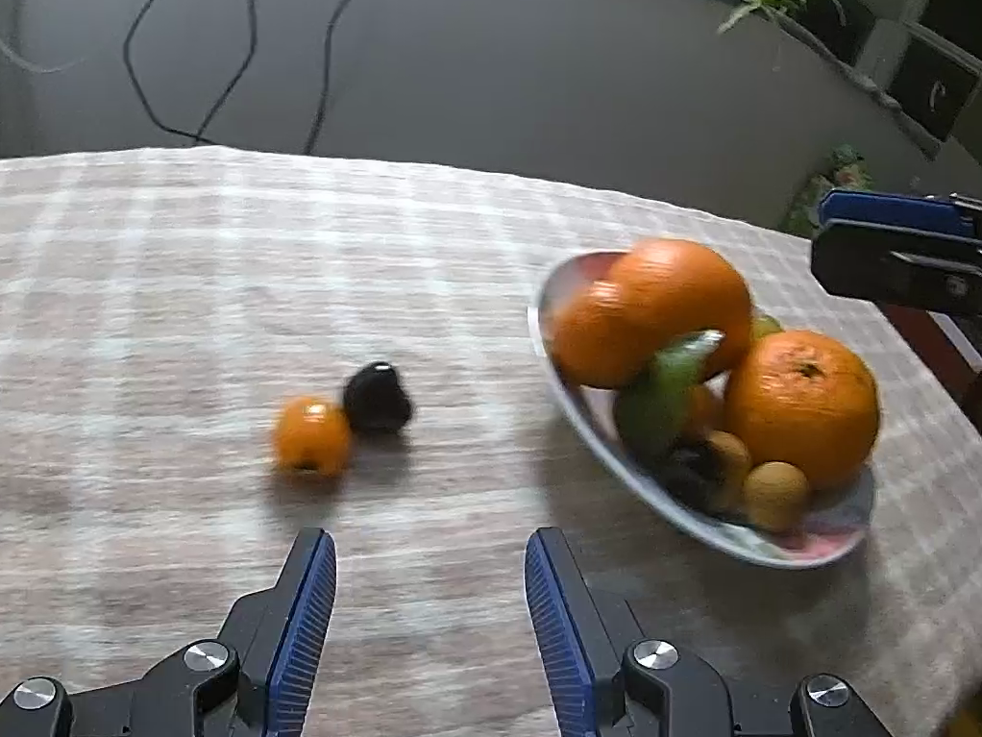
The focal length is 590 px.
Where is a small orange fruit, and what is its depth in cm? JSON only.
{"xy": [599, 345], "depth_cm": 19.1}
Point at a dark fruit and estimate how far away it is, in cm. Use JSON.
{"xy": [375, 401], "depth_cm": 19.7}
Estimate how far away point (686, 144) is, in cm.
72.8
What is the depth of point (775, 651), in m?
0.18
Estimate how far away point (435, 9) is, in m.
0.52
